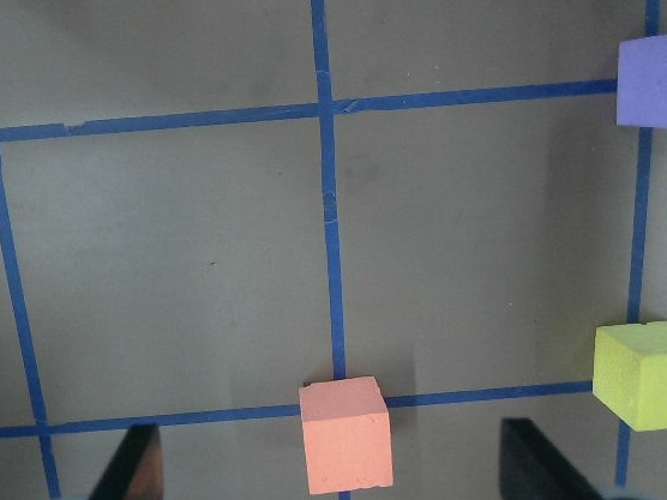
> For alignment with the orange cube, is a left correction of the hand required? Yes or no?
No
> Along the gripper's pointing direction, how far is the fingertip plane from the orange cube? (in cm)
22.3
